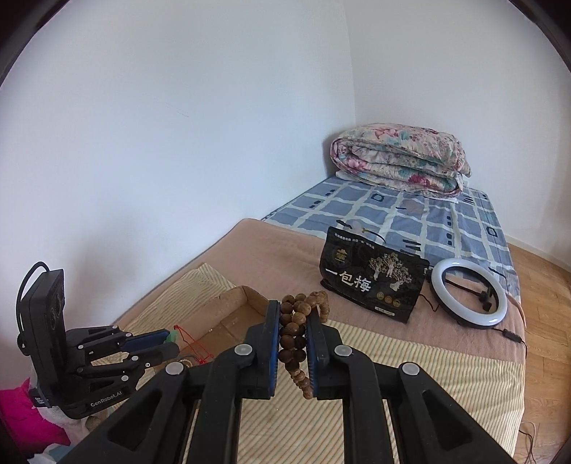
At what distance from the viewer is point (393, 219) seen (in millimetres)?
790

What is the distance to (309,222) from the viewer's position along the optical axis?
0.813m

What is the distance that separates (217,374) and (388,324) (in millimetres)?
444

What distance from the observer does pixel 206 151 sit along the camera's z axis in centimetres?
61.5

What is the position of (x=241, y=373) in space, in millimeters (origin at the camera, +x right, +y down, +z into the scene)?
(-16, 49, 66)

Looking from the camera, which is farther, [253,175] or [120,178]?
[253,175]

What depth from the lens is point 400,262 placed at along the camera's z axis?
381mm

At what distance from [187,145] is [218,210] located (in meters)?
0.247

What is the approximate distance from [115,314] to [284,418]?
53.3cm

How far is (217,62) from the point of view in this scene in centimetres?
52.3

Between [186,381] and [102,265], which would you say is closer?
[186,381]

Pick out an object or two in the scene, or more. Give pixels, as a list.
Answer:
- wooden bead necklace (292, 334)

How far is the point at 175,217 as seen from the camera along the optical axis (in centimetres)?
59.2

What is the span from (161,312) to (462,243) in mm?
978

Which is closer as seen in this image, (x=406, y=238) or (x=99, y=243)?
(x=99, y=243)

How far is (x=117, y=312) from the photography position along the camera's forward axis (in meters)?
0.474

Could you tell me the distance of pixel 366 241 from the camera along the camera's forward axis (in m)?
0.429

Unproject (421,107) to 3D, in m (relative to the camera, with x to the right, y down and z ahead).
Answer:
(0.865, -0.827, 1.080)
